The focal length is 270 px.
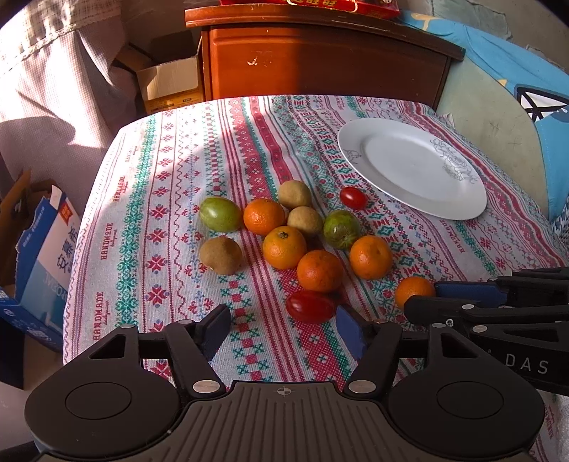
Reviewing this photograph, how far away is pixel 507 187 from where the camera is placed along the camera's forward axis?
0.940 ft

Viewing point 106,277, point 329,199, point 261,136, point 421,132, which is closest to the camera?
point 106,277

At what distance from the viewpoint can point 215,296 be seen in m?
0.176

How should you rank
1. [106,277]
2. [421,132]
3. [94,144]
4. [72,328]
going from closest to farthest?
1. [72,328]
2. [106,277]
3. [421,132]
4. [94,144]

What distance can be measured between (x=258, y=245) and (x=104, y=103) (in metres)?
0.442

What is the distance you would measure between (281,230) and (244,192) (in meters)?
0.080

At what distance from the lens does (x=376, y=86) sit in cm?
39.3

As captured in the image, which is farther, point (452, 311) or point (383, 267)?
point (383, 267)

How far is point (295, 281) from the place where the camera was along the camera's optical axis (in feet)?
0.626

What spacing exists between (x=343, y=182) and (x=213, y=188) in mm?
130

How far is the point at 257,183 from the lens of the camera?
254mm

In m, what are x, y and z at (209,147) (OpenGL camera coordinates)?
(-0.091, 0.118, -0.293)

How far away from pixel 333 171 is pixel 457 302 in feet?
0.633

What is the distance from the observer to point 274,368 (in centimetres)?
14.9

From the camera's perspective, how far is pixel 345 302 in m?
0.182

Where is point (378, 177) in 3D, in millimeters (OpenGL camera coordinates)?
(96, 71, -257)

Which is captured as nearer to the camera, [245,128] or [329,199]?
[329,199]

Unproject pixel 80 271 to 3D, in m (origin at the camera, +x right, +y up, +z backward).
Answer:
(-0.169, -0.021, -0.171)

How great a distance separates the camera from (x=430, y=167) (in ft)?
0.979

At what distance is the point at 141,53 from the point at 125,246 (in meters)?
0.680

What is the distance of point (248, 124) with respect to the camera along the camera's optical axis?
330mm

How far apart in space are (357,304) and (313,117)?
0.909ft

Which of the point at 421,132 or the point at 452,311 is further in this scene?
the point at 421,132
